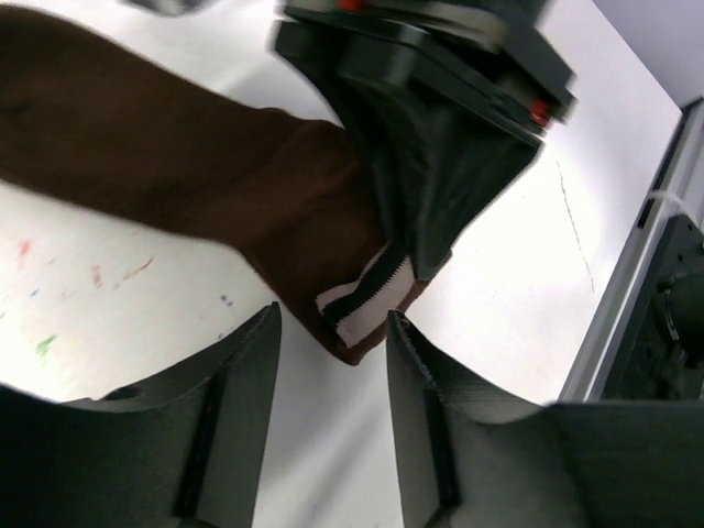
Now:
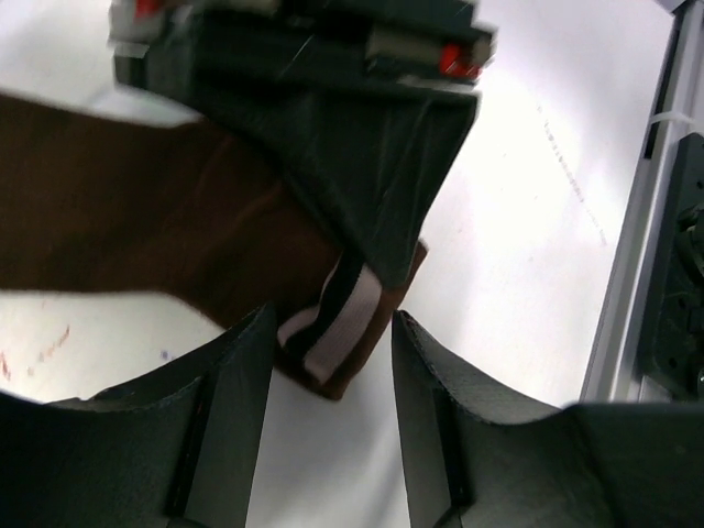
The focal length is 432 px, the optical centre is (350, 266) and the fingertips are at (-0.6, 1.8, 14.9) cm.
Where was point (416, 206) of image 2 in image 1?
[462, 217]
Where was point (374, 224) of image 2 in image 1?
[432, 224]
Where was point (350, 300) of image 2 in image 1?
[388, 282]
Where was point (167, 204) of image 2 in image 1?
[246, 172]
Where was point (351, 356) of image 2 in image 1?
[375, 332]
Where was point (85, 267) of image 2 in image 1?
[170, 210]
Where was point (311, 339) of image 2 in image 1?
[346, 310]
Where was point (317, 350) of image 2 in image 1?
[349, 320]
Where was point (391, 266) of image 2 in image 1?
[427, 262]
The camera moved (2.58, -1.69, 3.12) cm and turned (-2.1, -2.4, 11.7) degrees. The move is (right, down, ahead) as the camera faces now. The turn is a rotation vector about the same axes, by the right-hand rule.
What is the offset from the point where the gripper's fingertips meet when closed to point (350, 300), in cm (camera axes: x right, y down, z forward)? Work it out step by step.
Same point in image 1: (388, 282)
Lens distortion: small
Without the rotation = (388, 282) rotated by (2.1, 2.4, -11.7) degrees = (407, 256)
Shift in x = 407 - 350 = 57 px
Pixels from centre = 407 - 350 = 57 px
Depth = (focal length * move right - pixels from centre * move ahead) / shift = (432 * 2.58 - 57 * 3.12) / 57 = (1114.56 - 177.84) / 57 = 936.72 / 57 = 16.4 cm
Right of the camera = (x - centre x) * depth / focal length = (350 - 350) * 16.4 / 432 = 0.0 cm
Down from the camera = (y - centre y) * depth / focal length = (300 - 266) * 16.4 / 432 = 1.3 cm
Offset = (right, down, depth) - fingertips = (0.0, 1.3, 16.4) - (-0.6, 1.8, 14.9) = (0.6, -0.5, 1.5) cm
Would closing now pinch that exact spot? maybe
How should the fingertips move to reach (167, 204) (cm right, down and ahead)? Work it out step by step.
Same point in image 1: (246, 172)
Lens distortion: small
Without the rotation = (246, 172) rotated by (2.1, 2.4, -11.7) degrees = (246, 178)
Shift in x = 246 - 167 = 79 px
Pixels from centre = 246 - 350 = -104 px
Depth = (focal length * move right - pixels from centre * move ahead) / shift = (432 * 2.58 - (-104) * 3.12) / 79 = (1114.56 - (-324.48)) / 79 = 1439.04 / 79 = 18.2 cm
Right of the camera = (x - centre x) * depth / focal length = (167 - 350) * 18.2 / 432 = -7.7 cm
Down from the camera = (y - centre y) * depth / focal length = (204 - 266) * 18.2 / 432 = -2.6 cm
Offset = (right, down, depth) - fingertips = (-7.7, -2.6, 18.2) - (-0.6, 1.8, 14.9) = (-7.1, -4.4, 3.3) cm
Would closing now pinch that exact spot? no
